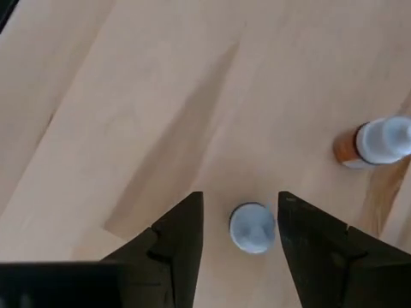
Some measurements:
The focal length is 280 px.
<question>How far do the fingertips need to slide left or right to match up with the orange-bodied bottle near 377,142?</question>
<answer>Right: 5.0 cm</answer>
<question>From the wrist camera's point of view, how high or low is the orange-bodied bottle near 377,142 relative to the gripper's aim?</question>
<answer>Up: 2.3 cm</answer>
